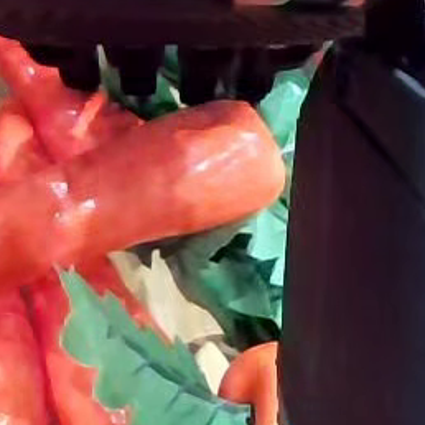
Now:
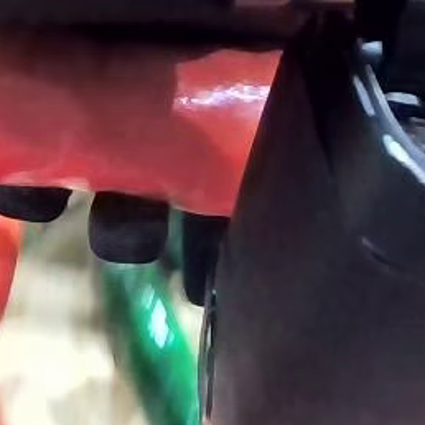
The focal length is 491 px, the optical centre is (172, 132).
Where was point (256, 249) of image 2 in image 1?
on the gripper
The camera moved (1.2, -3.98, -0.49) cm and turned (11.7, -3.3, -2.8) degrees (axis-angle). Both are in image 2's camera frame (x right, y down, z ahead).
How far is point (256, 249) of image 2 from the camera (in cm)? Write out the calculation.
Match in image 1: it moves with the camera, so can't triangulate
Estimated depth ≈ 6.4 cm
